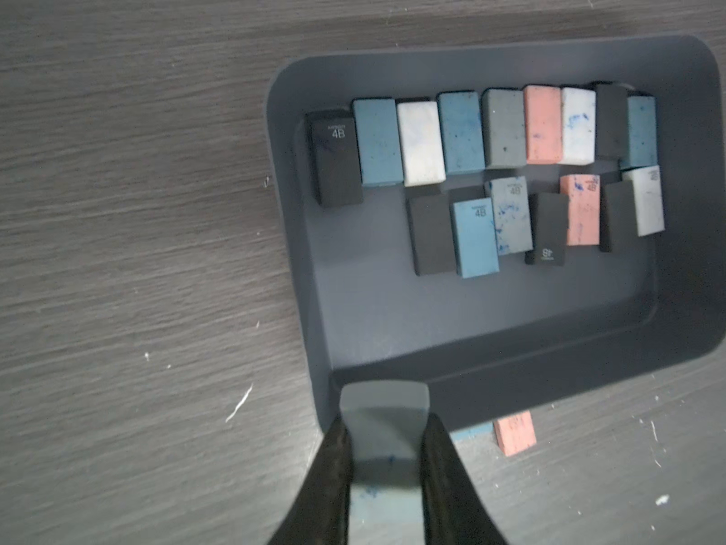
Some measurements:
line length the point at (305, 467) to the point at (306, 448) (mm):
11
line length the point at (666, 101) to the point at (243, 118) (mm):
278
line length the point at (684, 417) to the point at (363, 211) (mm):
303
measured depth of the point at (684, 417) (mm):
236
camera range to the point at (243, 118) (mm):
174
